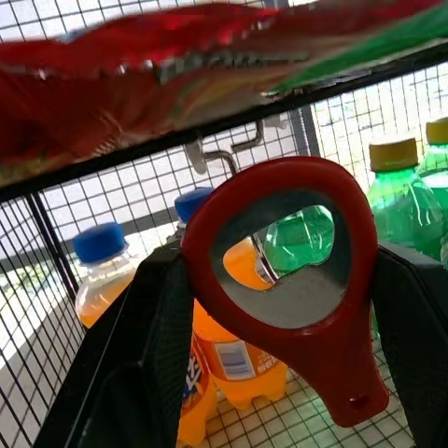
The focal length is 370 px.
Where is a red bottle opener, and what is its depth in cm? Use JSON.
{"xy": [348, 372], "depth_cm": 9.9}
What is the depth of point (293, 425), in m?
0.248
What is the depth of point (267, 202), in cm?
8.5
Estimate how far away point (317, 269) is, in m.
0.107
